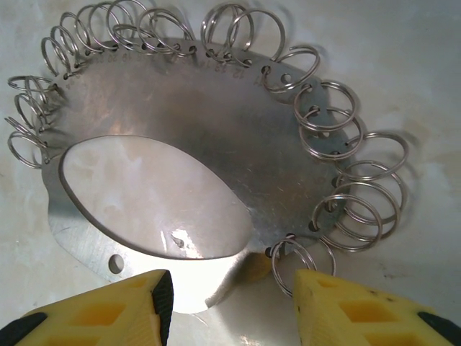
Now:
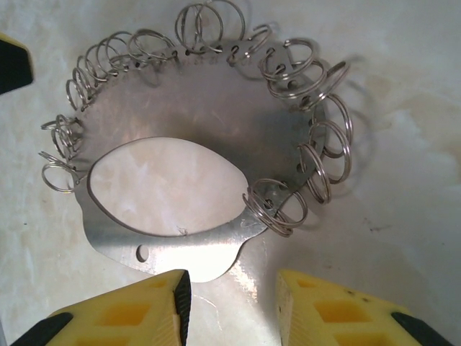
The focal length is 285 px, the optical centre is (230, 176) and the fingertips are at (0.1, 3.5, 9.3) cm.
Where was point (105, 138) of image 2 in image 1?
[90, 120]
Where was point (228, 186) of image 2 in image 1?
[234, 212]
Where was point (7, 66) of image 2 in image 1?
out of view
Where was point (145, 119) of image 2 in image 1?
[143, 114]
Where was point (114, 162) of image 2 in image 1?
[100, 148]
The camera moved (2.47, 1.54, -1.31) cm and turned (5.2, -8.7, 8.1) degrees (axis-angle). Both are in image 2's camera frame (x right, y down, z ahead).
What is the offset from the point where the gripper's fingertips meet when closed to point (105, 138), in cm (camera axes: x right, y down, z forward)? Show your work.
Match in image 1: (90, 120)
Lens distortion: small
With the camera's turn undone = (90, 120) rotated by (-5.2, 8.7, -8.1) degrees = (137, 165)
Disparity in x = 137 - 105 = 32 px
Pixels from centre = 137 - 230 = -93 px
Depth = (focal length * move right - pixels from centre * move ahead) / disparity = (285 * 2.47 - (-93) * (-1.31)) / 32 = (703.95 - 121.83) / 32 = 582.12 / 32 = 18.2 cm
Right of the camera = (x - centre x) * depth / focal length = (105 - 230) * 18.2 / 285 = -8.0 cm
Down from the camera = (y - centre y) * depth / focal length = (138 - 176) * 18.2 / 285 = -2.4 cm
Offset = (right, down, depth) - fingertips = (-8.0, -2.4, 18.2) - (0.1, 3.5, 9.3) = (-8.1, -5.9, 8.9) cm
Is that point where the fingertips would close? no
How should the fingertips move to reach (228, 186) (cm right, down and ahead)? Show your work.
Match in image 1: (234, 212)
Lens distortion: small
With the camera's turn undone = (234, 212) rotated by (-5.2, 8.7, -8.1) degrees = (285, 235)
Disparity in x = 285 - 228 = 57 px
Pixels from centre = 285 - 230 = 55 px
Depth = (focal length * move right - pixels from centre * move ahead) / disparity = (285 * 2.47 - 55 * (-1.31)) / 57 = (703.95 - (-72.05)) / 57 = 776 / 57 = 13.6 cm
Right of the camera = (x - centre x) * depth / focal length = (228 - 230) * 13.6 / 285 = -0.1 cm
Down from the camera = (y - centre y) * depth / focal length = (186 - 176) * 13.6 / 285 = 0.5 cm
Offset = (right, down, depth) - fingertips = (-0.1, 0.5, 13.6) - (0.1, 3.5, 9.3) = (-0.2, -3.0, 4.3) cm
Is that point where the fingertips would close? no
